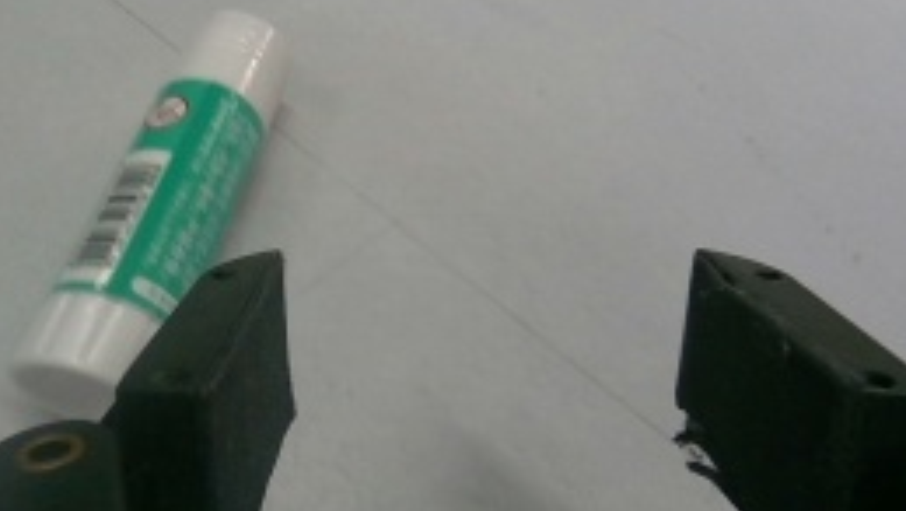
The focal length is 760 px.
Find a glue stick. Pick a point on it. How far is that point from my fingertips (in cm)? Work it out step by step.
Where the fingertips would meet: at (478, 323), depth: about 11.2 cm
Glue stick: at (148, 246), depth: about 13.8 cm
Forward = object depth - fingertip depth = 13.8 - 11.2 = 2.6 cm
Right of the fingertips: about -5.8 cm
Down from the fingertips: about -1.2 cm
Total distance = sqrt(forward^2 + right^2 + down^2) = sqrt(2.6^2 + (-5.8)^2 + (-1.2)^2) = 6.5 cm
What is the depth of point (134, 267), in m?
0.135
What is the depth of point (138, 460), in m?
0.070
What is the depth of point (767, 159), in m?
0.195
